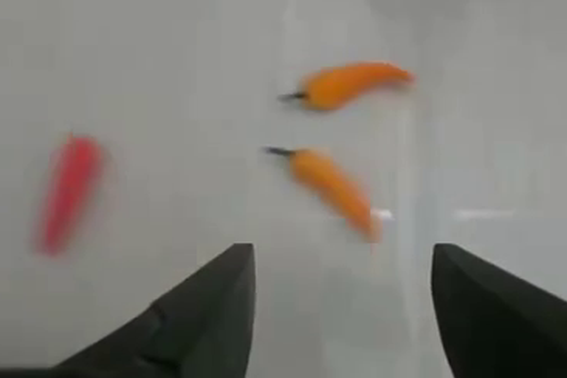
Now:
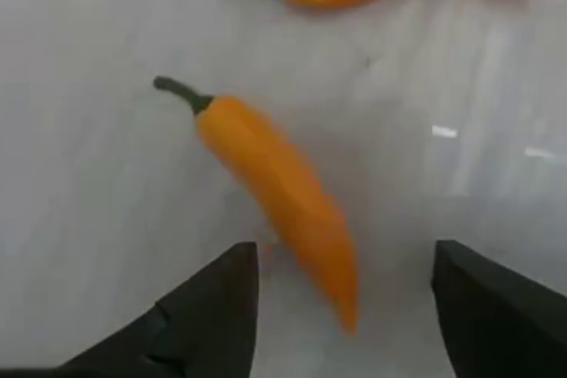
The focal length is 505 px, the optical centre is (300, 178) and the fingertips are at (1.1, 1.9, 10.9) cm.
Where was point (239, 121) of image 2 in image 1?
[313, 161]
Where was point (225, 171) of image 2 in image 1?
[304, 192]
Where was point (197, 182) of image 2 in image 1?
[285, 204]
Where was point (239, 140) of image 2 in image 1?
[313, 168]
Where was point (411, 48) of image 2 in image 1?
[364, 124]
